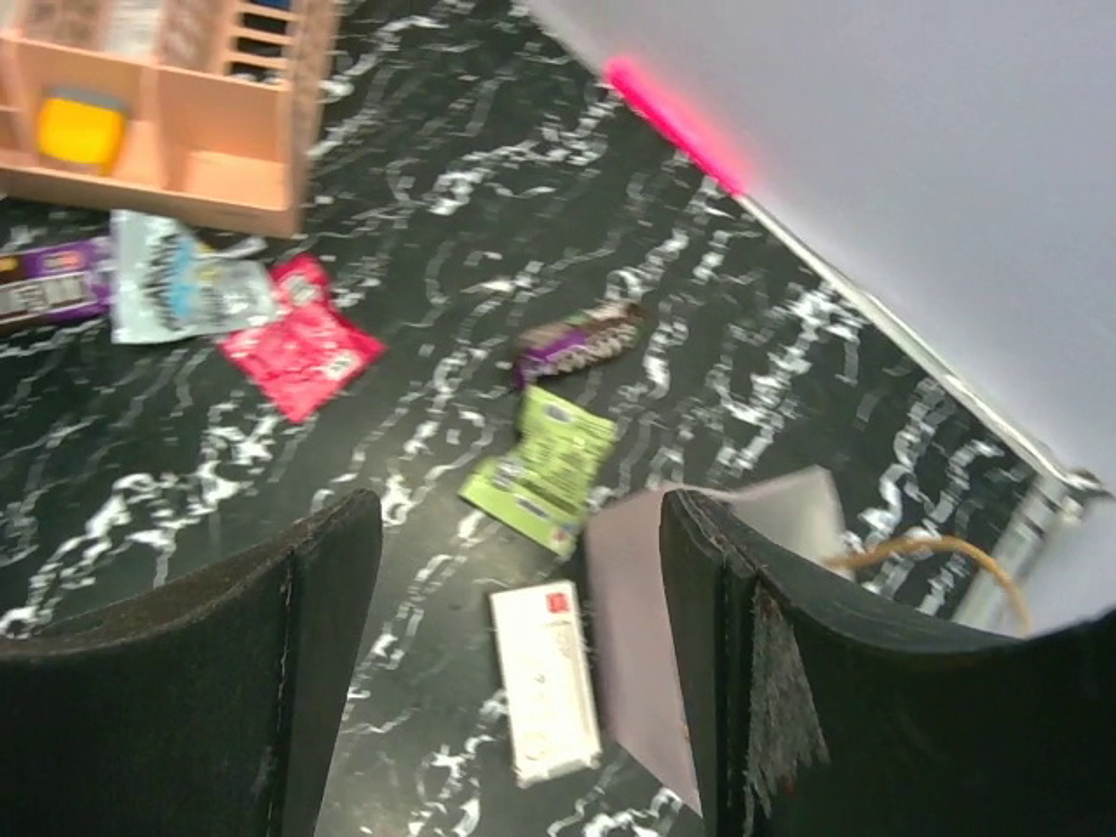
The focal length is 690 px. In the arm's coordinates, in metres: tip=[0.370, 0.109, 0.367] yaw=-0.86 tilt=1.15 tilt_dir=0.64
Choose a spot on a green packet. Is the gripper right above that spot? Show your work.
Green packet: at (544, 462)
Where the gripper would land: (455, 578)
Error right in the image ≈ 0.060 m
Error up in the image ≈ 0.080 m
Image right, in the arm's axes = (cos(yaw), sin(yaw)) = (cos(-0.86), sin(-0.86)) = (0.652, -0.758)
Image up, in the arm's axes = (-sin(yaw), cos(yaw)) = (0.758, 0.652)
Move = error right × image right + error up × image up = 0.060 × (0.652, -0.758) + 0.080 × (0.758, 0.652) = (0.100, 0.007) m
Goal = tip + move = (0.370, 0.109) + (0.100, 0.007) = (0.470, 0.116) m
Length of the move = √(0.100² + 0.007²) = 0.100 m
Lined up (within 0.02 m)? 0.100 ≥ 0.02, so no
